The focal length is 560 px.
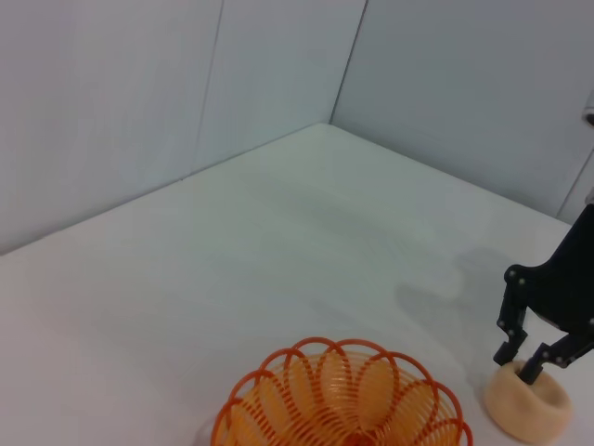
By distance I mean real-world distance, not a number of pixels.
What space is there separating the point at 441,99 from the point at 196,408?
63.0 cm

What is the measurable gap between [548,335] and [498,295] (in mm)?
61

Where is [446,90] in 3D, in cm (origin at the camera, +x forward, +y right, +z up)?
(83.0, 22.8, 19.7)

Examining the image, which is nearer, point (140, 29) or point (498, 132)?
point (140, 29)

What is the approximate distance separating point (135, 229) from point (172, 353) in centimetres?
15.7

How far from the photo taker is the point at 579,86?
2.474ft

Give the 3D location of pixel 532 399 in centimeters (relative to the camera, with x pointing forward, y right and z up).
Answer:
(41.2, 17.4, -12.5)

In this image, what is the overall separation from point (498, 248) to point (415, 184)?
156mm

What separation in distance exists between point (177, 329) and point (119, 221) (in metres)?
0.147

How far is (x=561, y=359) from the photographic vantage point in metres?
0.399

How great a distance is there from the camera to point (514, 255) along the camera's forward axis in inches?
26.88

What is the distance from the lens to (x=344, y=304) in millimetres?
503

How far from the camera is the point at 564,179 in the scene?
805 millimetres

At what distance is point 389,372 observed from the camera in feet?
1.255

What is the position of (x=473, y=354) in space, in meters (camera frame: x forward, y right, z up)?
(0.493, 0.158, -0.112)

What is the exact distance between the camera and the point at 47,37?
0.387 metres

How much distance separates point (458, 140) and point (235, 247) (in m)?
0.462

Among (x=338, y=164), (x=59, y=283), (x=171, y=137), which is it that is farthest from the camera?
(x=338, y=164)

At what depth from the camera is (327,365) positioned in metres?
0.369

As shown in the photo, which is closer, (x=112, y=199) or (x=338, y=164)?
(x=112, y=199)

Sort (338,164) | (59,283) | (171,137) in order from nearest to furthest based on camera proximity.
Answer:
1. (59,283)
2. (171,137)
3. (338,164)

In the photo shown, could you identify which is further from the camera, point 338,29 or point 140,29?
point 338,29

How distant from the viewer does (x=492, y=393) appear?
43.8cm
